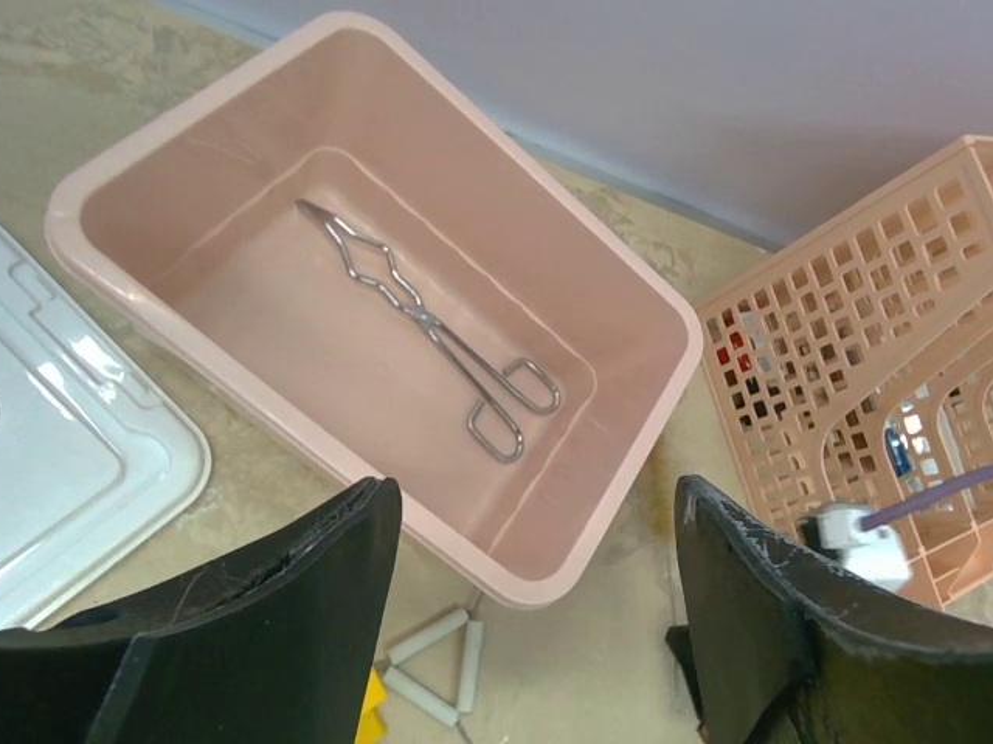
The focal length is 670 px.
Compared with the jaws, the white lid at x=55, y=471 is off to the left.
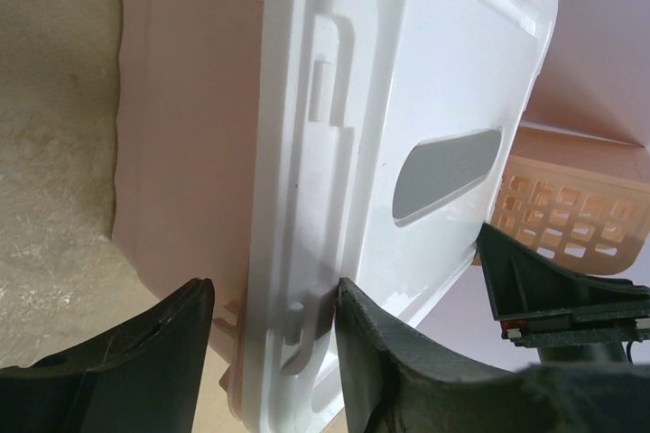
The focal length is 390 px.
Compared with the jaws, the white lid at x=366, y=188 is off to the right.
